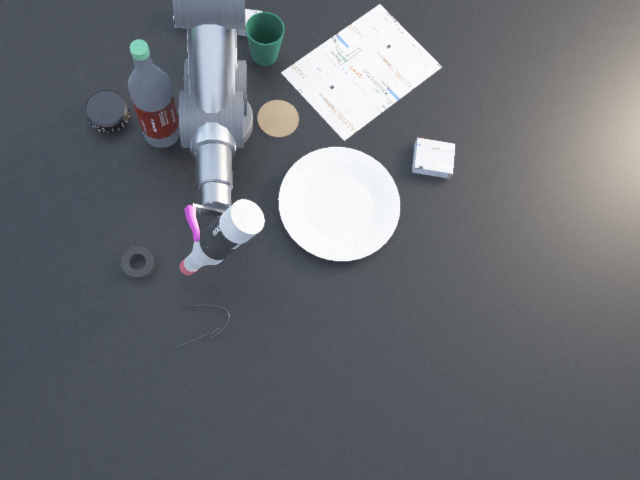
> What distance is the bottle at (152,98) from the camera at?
1.22 m.
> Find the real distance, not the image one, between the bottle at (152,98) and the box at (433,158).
approx 0.58 m
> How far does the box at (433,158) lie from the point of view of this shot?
Its depth is about 1.42 m.
